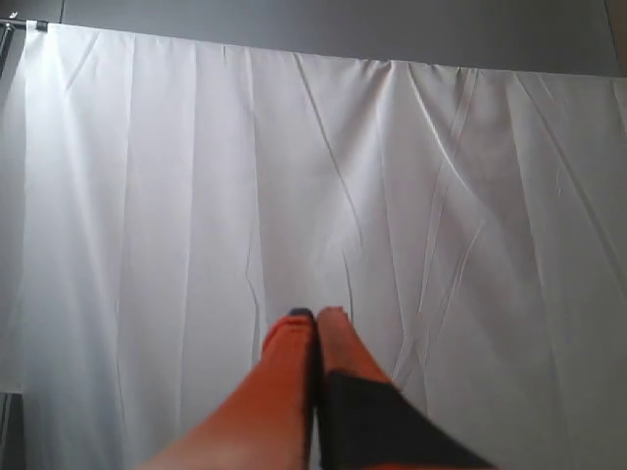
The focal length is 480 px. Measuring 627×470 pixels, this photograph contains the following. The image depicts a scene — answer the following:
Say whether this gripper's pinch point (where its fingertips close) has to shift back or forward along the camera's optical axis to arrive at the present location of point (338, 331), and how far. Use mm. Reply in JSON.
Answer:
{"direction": "back", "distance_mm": 18}

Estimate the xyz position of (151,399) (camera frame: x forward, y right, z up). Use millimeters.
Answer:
(574, -190, -221)

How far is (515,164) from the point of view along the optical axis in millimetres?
766

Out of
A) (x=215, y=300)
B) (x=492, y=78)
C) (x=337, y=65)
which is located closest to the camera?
(x=215, y=300)

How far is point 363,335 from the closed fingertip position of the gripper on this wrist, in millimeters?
536

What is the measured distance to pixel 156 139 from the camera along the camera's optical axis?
0.662m

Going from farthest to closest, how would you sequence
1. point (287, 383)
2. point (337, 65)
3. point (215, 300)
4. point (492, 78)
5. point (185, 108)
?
point (492, 78) → point (337, 65) → point (185, 108) → point (215, 300) → point (287, 383)

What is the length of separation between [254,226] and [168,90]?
0.755 feet

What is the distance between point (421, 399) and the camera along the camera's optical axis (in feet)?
2.084

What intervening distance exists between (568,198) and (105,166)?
0.685 m

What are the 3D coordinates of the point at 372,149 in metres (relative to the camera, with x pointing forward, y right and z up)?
(0.702, 0.089, 0.093)

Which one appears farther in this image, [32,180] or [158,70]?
[158,70]

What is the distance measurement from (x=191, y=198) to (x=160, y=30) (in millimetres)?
273

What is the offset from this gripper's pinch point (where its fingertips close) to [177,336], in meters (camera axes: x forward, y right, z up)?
(0.479, -0.167, -0.120)

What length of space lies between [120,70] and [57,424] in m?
0.460

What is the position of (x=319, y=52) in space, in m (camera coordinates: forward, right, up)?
(0.760, 0.012, 0.253)

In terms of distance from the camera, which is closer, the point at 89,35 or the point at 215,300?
the point at 215,300

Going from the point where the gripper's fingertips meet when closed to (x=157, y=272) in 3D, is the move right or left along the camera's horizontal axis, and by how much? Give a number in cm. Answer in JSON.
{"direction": "left", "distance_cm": 19.9}

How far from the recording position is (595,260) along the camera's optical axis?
738 mm

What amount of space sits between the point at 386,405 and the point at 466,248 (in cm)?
65.9

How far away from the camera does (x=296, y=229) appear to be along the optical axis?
2.145 ft

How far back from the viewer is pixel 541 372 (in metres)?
0.677

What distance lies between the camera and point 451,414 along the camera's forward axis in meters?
0.637

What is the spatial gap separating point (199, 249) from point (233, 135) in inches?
6.46

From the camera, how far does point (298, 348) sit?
94mm

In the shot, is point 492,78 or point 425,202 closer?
point 425,202

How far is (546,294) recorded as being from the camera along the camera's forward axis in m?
0.711
